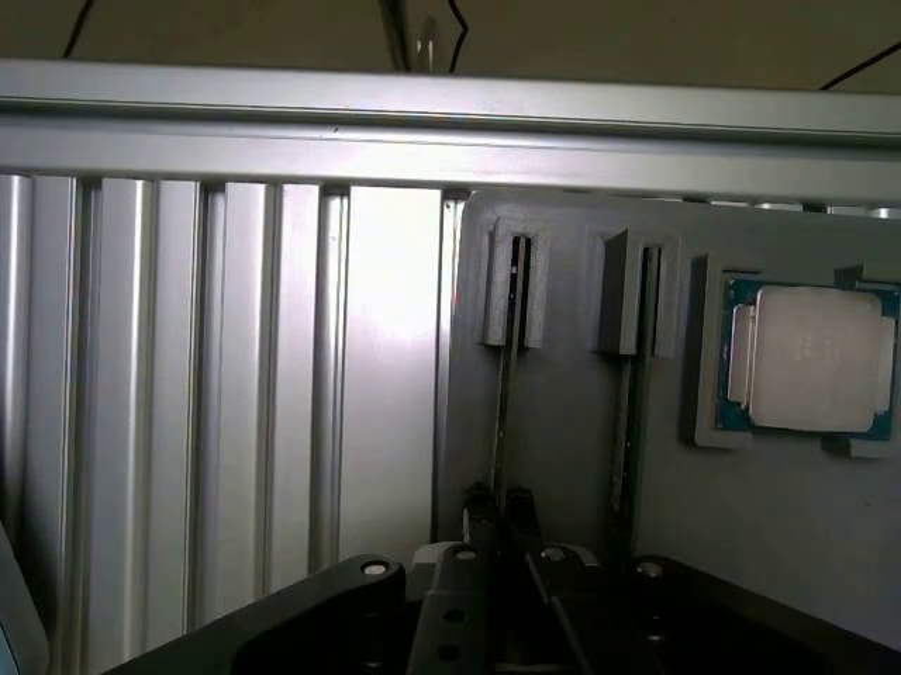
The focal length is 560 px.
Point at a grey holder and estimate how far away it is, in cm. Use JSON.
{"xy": [563, 464], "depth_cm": 17.3}
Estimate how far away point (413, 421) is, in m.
0.179
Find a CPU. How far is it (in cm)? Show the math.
Pixel: (811, 360)
Endpoints: (803, 432), (813, 287)
Apparent size = √((813 − 803)² + (432 − 287)²) = 145 px
Real size ≈ 4.3 cm
Distance = focal length × real size / apparent size = 560 × 4.3 / 145 = 16.6 cm
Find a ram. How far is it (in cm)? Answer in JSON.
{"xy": [503, 408], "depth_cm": 16.9}
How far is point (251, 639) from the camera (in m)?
0.078
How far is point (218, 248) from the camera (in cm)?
18.1
